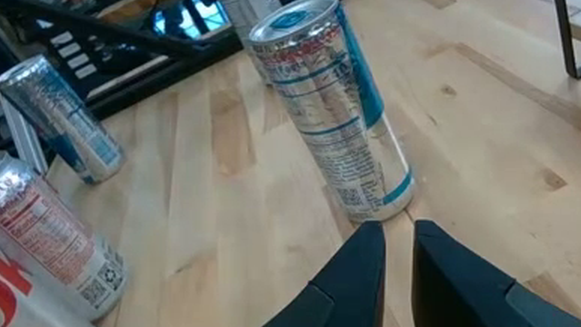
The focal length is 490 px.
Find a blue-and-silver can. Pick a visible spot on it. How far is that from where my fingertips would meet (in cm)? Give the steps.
Where the fingertips would meet: at (405, 248), depth ≈ 10.9 cm
Blue-and-silver can: at (32, 84), depth ≈ 47.4 cm
Ahead = object depth - fingertip depth = 47.4 - 10.9 = 36.5 cm
Right of the fingertips ≈ -32.9 cm
Down from the fingertips ≈ -9.8 cm
Total distance = √(ahead² + right² + down²) = √(36.5² + (-32.9)² + (-9.8)²) = 50.1 cm
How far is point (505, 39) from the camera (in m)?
0.405
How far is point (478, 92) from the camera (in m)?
0.355
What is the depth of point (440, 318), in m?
0.080
